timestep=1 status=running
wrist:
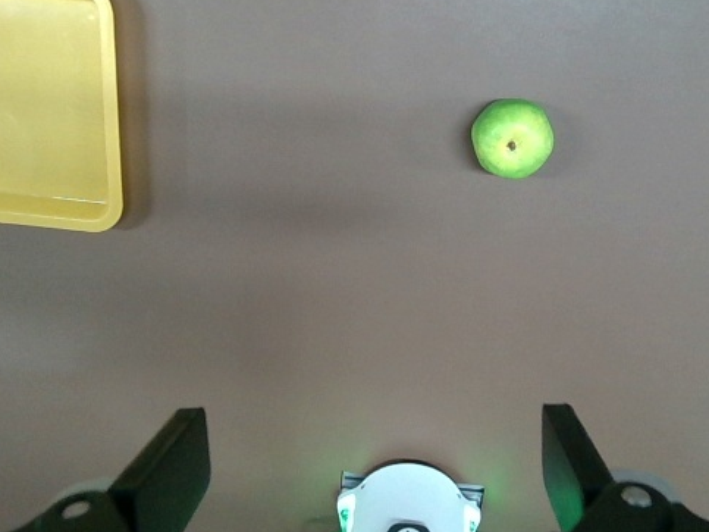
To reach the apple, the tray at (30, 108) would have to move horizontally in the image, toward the right.
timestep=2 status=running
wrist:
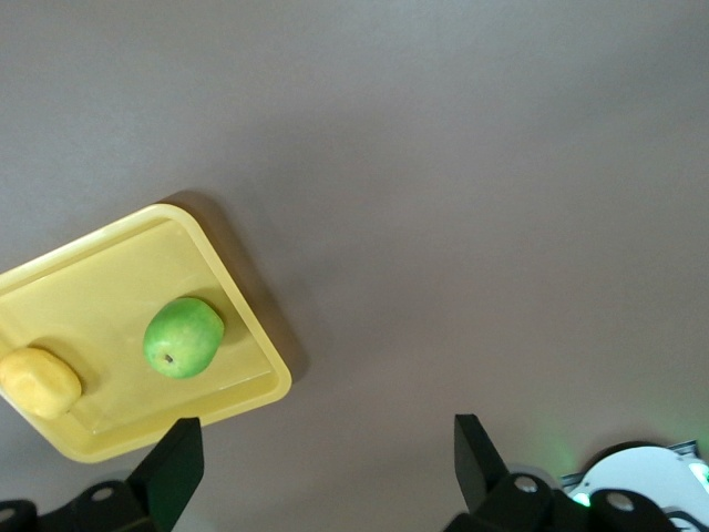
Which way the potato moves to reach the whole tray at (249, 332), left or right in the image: right.
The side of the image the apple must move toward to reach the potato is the left.
